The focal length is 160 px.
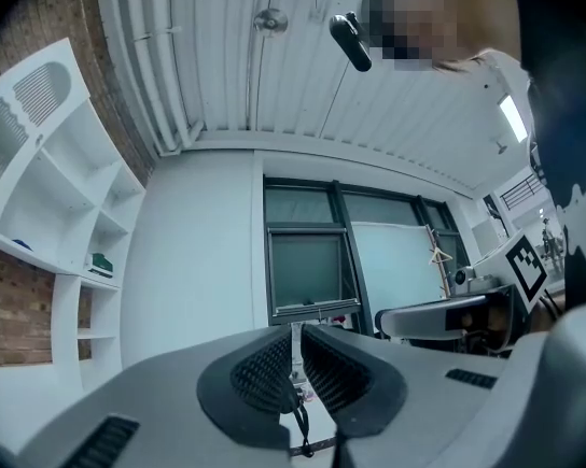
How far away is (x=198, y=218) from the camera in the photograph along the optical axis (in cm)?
119.8

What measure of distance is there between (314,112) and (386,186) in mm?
1471

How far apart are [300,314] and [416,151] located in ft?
8.760

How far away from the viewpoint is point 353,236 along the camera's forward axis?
1.677 m

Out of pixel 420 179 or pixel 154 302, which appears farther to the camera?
pixel 420 179

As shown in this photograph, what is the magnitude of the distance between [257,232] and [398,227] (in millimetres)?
1893

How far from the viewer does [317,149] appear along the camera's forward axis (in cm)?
170.9

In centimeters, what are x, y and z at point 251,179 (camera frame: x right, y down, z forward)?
(-38.4, -51.3, 146.6)

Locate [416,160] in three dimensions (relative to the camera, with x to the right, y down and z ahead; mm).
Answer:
(1900, -1185, 2071)

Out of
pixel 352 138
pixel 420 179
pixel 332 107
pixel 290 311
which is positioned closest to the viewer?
pixel 290 311

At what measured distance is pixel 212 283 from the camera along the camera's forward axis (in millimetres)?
1012

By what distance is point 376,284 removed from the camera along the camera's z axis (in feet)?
5.203

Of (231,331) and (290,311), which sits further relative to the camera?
(290,311)

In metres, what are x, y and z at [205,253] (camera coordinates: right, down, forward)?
(-0.634, 0.132, 1.091)

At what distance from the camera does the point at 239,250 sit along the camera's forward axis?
115.3cm

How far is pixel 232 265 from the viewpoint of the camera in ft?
3.588

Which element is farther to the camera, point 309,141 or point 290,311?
point 309,141

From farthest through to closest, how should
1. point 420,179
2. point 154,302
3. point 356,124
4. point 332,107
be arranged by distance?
point 420,179 > point 356,124 > point 332,107 > point 154,302

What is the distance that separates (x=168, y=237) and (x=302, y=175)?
1.533 metres

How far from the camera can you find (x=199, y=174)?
1.389 m

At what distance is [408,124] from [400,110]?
0.264 metres

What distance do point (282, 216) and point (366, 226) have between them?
1025 mm

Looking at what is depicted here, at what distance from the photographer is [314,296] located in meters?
1.538
